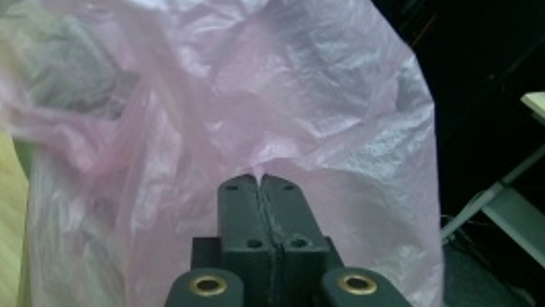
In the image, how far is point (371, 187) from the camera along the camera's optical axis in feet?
0.49

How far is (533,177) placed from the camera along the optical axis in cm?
184.5

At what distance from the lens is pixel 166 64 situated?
0.451ft

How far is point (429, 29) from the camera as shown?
1972 millimetres

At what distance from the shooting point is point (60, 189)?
0.500 ft

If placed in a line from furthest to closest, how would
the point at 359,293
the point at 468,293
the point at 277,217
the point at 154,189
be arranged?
the point at 468,293 > the point at 154,189 > the point at 277,217 > the point at 359,293

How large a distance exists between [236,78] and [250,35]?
1.7 cm

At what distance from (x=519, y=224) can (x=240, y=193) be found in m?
1.99

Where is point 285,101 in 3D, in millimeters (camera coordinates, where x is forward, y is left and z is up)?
(156, -4, 18)

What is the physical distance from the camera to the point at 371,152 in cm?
15.6

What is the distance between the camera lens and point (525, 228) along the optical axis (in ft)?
5.97

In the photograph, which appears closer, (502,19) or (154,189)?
(154,189)

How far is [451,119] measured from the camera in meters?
1.67

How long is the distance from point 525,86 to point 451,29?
0.36 metres

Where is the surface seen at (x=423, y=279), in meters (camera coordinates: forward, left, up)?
(0.149, -0.049, -0.041)

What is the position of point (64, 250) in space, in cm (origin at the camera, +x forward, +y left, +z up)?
(15.3, 7.6, -3.5)

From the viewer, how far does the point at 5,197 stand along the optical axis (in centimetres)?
35.4

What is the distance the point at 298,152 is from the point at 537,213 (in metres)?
1.95

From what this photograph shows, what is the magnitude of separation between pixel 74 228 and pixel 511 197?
196.6 cm

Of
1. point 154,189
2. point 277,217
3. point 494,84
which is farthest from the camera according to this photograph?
point 494,84

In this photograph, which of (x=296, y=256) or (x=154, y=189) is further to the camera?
(x=154, y=189)

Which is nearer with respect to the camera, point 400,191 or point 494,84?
point 400,191

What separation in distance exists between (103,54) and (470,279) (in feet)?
6.79
